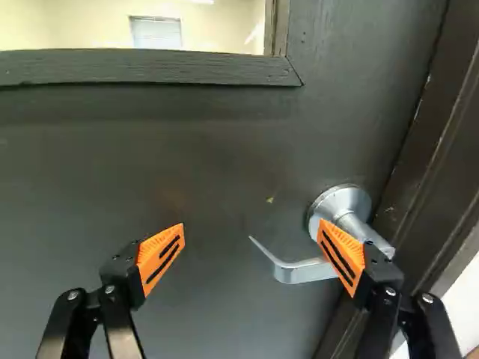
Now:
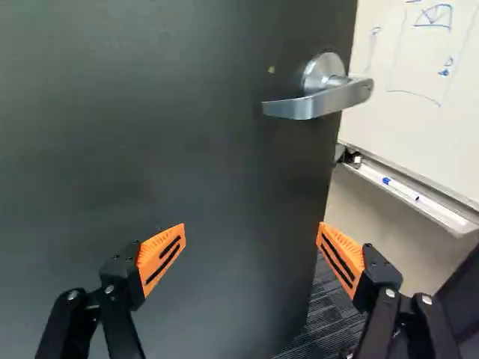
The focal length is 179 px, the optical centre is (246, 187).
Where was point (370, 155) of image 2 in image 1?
hidden
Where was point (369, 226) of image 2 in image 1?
hidden
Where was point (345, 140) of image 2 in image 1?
hidden
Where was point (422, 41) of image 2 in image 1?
hidden
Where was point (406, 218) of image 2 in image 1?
hidden
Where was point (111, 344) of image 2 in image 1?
on the gripper
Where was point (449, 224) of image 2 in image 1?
hidden
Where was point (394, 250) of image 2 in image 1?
hidden
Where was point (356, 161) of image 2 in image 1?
hidden
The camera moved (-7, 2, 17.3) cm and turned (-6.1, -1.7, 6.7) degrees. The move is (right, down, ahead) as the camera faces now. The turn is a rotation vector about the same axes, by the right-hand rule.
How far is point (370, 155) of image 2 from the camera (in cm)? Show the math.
Same point in image 1: hidden, so can't triangulate
Depth ≈ 66.3 cm
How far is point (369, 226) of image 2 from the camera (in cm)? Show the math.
Same point in image 1: hidden, so can't triangulate
Depth ≈ 90.3 cm
